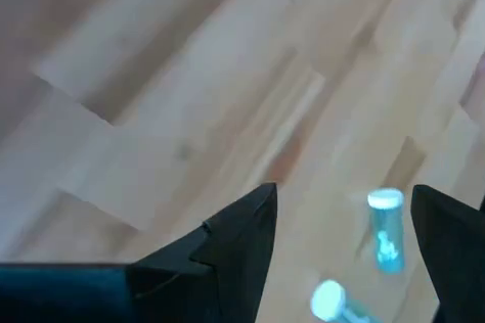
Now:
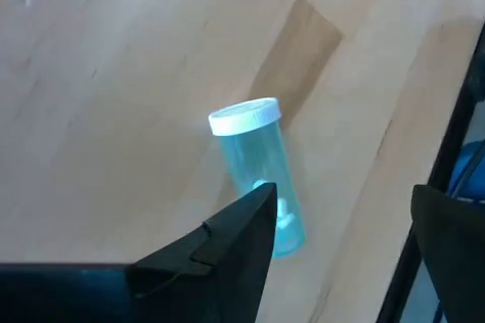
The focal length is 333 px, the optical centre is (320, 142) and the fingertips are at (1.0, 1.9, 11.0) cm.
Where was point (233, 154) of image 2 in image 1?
[374, 218]
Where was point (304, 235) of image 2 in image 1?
[404, 263]
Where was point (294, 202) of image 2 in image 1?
[401, 247]
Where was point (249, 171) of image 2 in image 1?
[377, 227]
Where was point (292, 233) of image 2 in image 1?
[398, 262]
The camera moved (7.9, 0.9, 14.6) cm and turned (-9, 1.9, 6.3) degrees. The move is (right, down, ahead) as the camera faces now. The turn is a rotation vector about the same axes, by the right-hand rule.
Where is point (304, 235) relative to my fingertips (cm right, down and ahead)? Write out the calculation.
Same point in image 1: (404, 263)
Lens distortion: small
Corrected for the turn = (404, 263) rotated by (9, -1.9, -6.3) degrees = (399, 197)
Shift in x = 399 - 304 = 95 px
Pixels from centre = 399 - 320 = 79 px
Depth = (focal length * move right - pixels from centre * move ahead) / shift = (333 * 7.9 - 79 * 14.6) / 95 = (2630.7 - 1153.4) / 95 = 1477.3 / 95 = 15.6 cm
Right of the camera = (x - centre x) * depth / focal length = (304 - 320) * 15.6 / 333 = -0.7 cm
Down from the camera = (y - centre y) * depth / focal length = (235 - 142) * 15.6 / 333 = 4.4 cm
From the fingertips = (right, down, depth) - fingertips = (-0.7, 4.4, 15.6) - (1.0, 1.9, 11.0) = (-1.7, 2.5, 4.6) cm
Would the fingertips close on that exact spot? no
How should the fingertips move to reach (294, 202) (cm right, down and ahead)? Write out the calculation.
Same point in image 1: (401, 247)
Lens distortion: small
Corrected for the turn = (401, 247) rotated by (9, -1.9, -6.3) degrees = (395, 183)
Shift in x = 395 - 294 = 101 px
Pixels from centre = 395 - 320 = 75 px
Depth = (focal length * move right - pixels from centre * move ahead) / shift = (333 * 7.9 - 75 * 14.6) / 101 = (2630.7 - 1095) / 101 = 1535.7 / 101 = 15.2 cm
Right of the camera = (x - centre x) * depth / focal length = (294 - 320) * 15.2 / 333 = -1.2 cm
Down from the camera = (y - centre y) * depth / focal length = (202 - 142) * 15.2 / 333 = 2.7 cm
From the fingertips = (right, down, depth) - fingertips = (-1.2, 2.7, 15.2) - (1.0, 1.9, 11.0) = (-2.2, 0.8, 4.2) cm
Would the fingertips close on that exact spot? no
